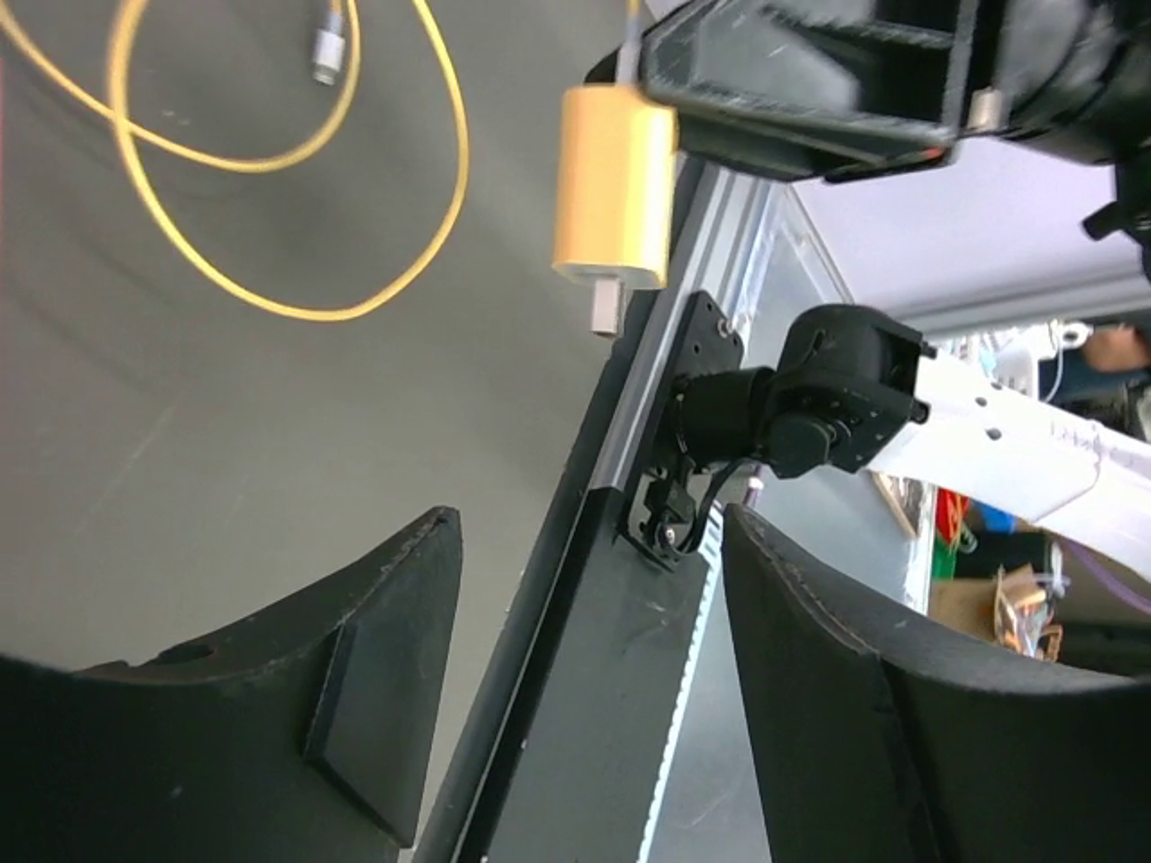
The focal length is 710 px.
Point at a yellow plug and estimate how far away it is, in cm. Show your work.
Pixel: (615, 178)
Opposite edges: (559, 163), (674, 171)
Size in the image = √((674 − 559)² + (171 − 163)²) = 115 px
Physical size ≈ 2.8 cm
Depth = focal length × physical size / size in the image = 710 × 2.8 / 115 = 17.3 cm
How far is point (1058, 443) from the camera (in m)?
0.365
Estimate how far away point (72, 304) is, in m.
0.223
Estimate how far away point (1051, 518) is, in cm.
37.9
